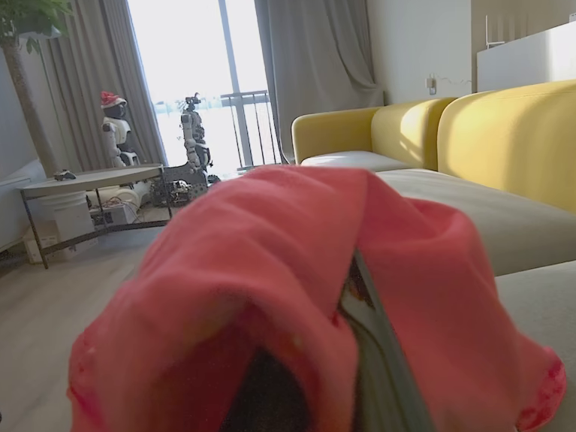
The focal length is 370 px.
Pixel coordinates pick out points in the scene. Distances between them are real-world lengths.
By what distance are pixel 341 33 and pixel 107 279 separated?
117.72 inches

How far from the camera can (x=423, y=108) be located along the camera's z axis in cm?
183.5

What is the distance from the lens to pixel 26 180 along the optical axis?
2.386 m

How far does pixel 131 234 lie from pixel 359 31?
2801mm

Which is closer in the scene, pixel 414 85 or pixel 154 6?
pixel 414 85

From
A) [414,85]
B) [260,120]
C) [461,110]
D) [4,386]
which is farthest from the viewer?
[260,120]

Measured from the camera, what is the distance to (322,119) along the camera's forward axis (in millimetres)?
2895

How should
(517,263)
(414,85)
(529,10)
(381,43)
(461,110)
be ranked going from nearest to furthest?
(517,263) → (461,110) → (529,10) → (414,85) → (381,43)

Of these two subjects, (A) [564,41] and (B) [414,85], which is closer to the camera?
(A) [564,41]

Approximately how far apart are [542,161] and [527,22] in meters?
1.283

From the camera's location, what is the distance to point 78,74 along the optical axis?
3.492 m

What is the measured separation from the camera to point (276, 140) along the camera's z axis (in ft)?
12.698

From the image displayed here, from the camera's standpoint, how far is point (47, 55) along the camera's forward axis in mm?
3422

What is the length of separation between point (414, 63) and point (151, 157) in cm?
255.1

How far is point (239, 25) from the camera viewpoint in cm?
383.5

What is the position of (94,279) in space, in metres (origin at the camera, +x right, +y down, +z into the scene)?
(-0.941, 0.310, 1.951)

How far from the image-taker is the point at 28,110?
2.685 metres

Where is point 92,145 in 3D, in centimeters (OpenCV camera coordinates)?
(-178.4, -65.4, 357.9)

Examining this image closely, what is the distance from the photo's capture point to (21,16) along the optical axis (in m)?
2.517

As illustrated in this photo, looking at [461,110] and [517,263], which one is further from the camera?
[461,110]

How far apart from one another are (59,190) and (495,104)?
219.8 centimetres

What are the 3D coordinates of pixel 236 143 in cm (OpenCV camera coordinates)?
(-53.5, -76.5, 399.5)

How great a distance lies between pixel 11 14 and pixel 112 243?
5.370 feet
